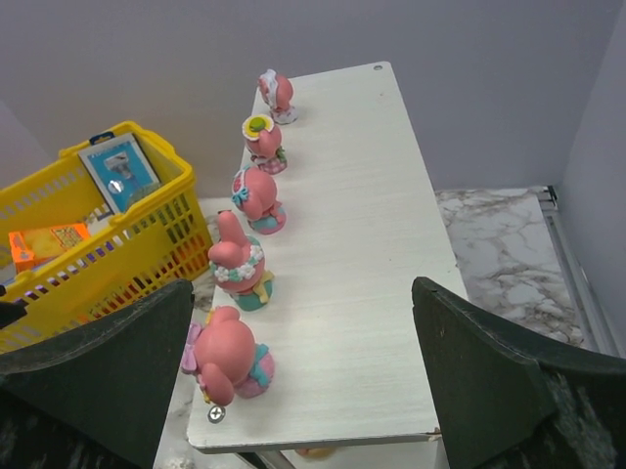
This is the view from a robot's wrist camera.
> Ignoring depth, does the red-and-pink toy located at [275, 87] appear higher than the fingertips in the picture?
Yes
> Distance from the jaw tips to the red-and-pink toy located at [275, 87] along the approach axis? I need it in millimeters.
341
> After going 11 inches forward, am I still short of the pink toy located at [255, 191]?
No
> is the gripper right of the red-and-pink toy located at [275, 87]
Yes
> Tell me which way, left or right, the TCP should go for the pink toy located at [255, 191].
left
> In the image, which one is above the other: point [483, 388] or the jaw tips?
The jaw tips
